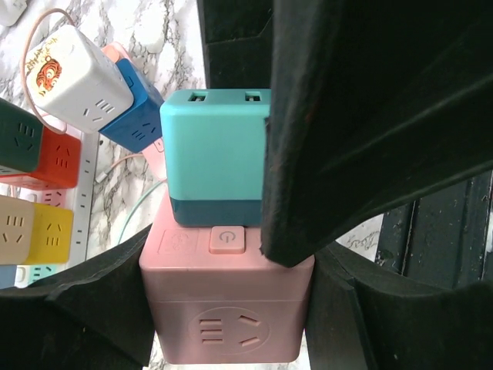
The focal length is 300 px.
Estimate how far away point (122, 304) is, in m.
0.089
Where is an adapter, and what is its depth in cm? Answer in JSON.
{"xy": [212, 127], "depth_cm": 9.0}
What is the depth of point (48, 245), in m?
0.300
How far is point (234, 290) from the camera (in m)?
0.100
